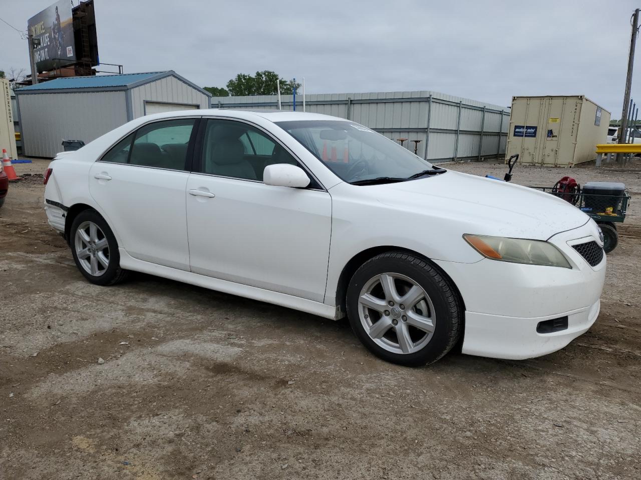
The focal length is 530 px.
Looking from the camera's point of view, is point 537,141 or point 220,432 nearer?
point 220,432

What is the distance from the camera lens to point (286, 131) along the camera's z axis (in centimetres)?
384

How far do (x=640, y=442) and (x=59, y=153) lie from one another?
538 centimetres

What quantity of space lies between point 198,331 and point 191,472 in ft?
5.44

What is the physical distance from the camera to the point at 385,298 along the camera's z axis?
333cm

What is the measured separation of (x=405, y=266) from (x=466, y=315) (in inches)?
18.0

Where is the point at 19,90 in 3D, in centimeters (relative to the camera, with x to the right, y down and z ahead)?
(-1123, -558, 1970)

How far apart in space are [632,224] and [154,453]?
880 cm

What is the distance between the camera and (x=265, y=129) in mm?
3912

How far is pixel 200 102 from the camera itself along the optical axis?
1889cm

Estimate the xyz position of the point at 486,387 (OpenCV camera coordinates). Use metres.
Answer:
(0.99, 0.89, 3.16)

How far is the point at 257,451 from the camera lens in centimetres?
252

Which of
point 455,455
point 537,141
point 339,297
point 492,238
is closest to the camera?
point 455,455

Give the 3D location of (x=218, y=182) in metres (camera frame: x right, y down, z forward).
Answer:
(-0.77, -0.43, 3.99)

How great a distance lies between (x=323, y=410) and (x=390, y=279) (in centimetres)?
90

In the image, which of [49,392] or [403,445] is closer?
[403,445]

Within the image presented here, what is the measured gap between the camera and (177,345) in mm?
3705

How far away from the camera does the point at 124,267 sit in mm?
4680

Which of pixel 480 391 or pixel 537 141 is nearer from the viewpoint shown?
pixel 480 391

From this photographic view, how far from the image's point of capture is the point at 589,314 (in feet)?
10.8

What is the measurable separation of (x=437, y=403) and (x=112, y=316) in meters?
2.66

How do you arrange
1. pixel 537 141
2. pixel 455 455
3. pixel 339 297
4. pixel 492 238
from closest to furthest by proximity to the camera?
pixel 455 455, pixel 492 238, pixel 339 297, pixel 537 141

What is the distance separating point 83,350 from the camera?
3.62 m
